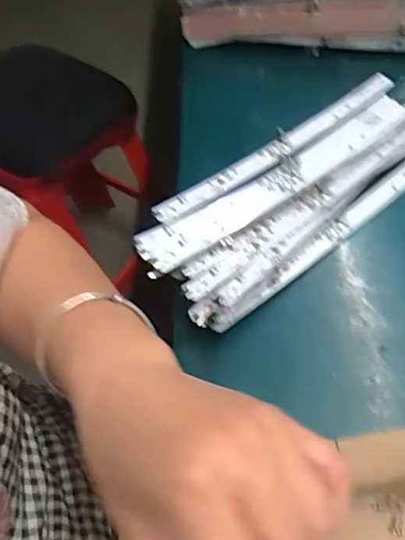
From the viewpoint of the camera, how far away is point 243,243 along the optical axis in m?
0.36

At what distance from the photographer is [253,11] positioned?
1.792ft

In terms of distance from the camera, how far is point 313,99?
1.848 ft

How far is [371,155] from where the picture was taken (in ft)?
1.33

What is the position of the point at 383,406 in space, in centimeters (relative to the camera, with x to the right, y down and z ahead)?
(12.0, 9.1, 28.9)

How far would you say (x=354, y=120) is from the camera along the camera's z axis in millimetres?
456

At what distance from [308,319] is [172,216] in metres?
0.14

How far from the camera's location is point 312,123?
474mm

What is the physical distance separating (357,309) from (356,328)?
18 mm

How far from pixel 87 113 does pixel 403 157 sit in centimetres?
68.3

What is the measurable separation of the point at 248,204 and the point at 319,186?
2.44 inches

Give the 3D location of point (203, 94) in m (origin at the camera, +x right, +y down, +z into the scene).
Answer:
(0.008, -0.200, 0.613)

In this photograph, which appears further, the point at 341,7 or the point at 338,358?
the point at 341,7

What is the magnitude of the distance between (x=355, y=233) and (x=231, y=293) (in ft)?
0.44

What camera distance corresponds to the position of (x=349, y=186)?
0.39 metres

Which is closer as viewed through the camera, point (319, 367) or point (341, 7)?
point (319, 367)

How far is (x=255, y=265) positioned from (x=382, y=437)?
14.6cm

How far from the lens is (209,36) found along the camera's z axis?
1.871 feet

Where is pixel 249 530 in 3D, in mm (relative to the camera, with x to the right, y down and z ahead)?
(17, 92, 152)

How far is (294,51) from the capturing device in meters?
0.56
